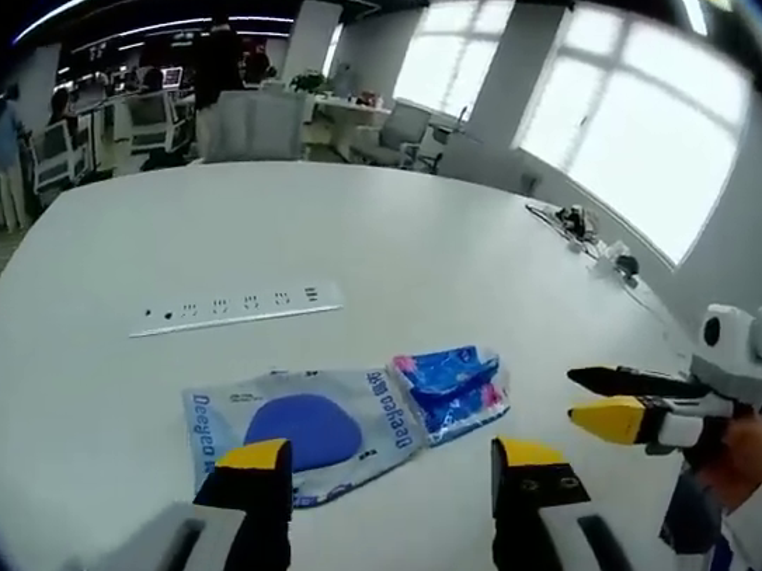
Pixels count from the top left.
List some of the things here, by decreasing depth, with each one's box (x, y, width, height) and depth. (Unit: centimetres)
- gray office chair: [351, 102, 80, 68]; 251.0 cm
- green potted plant: [289, 70, 41, 25]; 244.0 cm
- gray office chair: [205, 91, 101, 72]; 104.8 cm
- white power strip: [129, 281, 213, 57]; 36.6 cm
- white blue wipes package: [184, 369, 241, 139]; 26.2 cm

